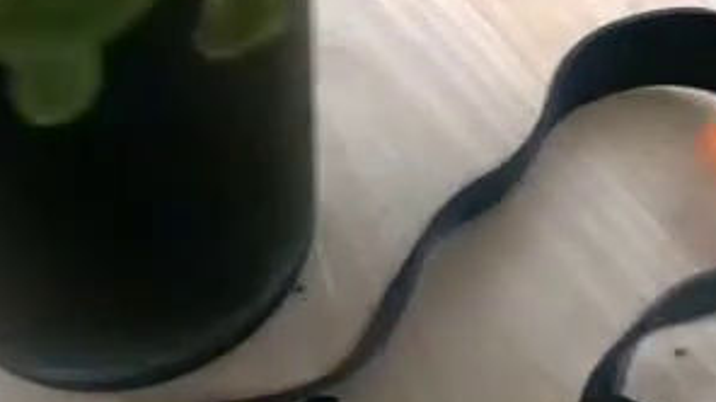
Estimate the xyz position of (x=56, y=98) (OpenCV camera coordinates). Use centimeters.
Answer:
(-2.6, -0.9, 7.0)

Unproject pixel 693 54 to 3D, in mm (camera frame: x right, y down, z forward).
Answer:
(64, -28, 150)

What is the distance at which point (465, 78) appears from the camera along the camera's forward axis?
0.162 metres

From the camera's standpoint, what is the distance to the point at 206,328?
115 millimetres

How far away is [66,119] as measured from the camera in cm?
7.3

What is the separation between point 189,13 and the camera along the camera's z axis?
0.073 metres

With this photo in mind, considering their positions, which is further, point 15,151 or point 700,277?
point 700,277

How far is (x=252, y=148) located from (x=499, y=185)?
0.057 m

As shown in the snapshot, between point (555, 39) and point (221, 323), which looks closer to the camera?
point (221, 323)

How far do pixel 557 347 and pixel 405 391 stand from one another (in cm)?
2.4

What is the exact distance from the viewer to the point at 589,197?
0.451 feet

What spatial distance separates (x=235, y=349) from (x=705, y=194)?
85mm

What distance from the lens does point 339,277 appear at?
0.131m

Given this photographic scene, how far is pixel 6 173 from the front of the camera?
75 mm

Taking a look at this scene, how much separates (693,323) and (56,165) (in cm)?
9.3

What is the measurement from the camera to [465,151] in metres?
0.148

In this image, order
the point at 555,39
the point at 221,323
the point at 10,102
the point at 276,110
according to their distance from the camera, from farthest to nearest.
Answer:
the point at 555,39 → the point at 221,323 → the point at 276,110 → the point at 10,102
